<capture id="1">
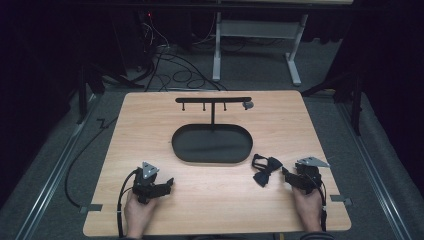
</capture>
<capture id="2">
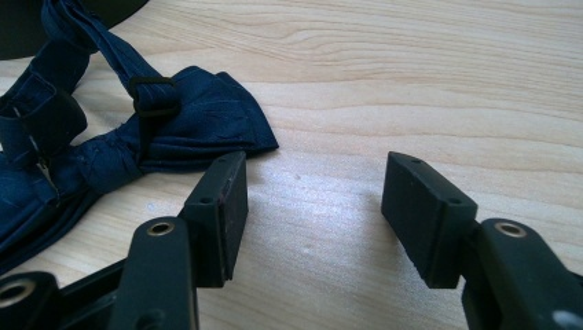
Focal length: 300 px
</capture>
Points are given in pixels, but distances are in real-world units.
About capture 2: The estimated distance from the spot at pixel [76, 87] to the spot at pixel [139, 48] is 3.5 centimetres.
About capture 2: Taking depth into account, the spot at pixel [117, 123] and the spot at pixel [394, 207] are 11.7 centimetres apart.
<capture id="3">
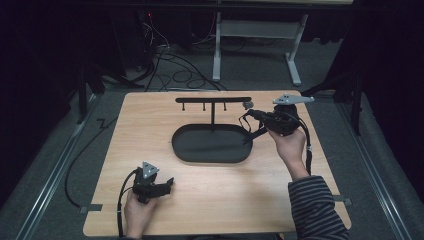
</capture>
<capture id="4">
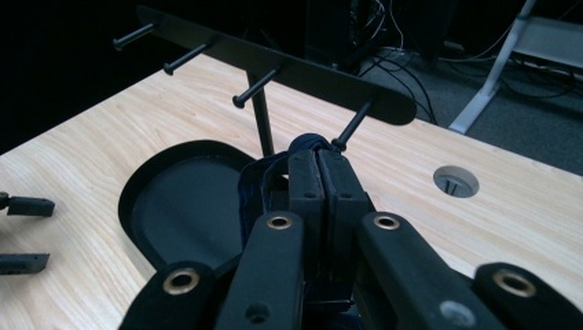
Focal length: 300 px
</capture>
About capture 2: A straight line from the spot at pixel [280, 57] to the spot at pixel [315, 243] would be 9.4 centimetres long.
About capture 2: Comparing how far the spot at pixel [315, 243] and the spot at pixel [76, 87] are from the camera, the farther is the spot at pixel [76, 87].
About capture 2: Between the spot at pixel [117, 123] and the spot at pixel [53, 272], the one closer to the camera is the spot at pixel [53, 272].
